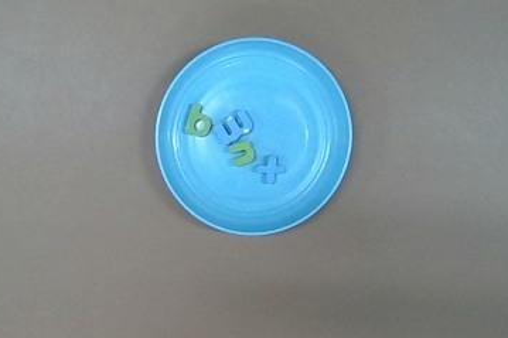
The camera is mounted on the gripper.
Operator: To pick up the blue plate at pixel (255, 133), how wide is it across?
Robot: 19.9 cm
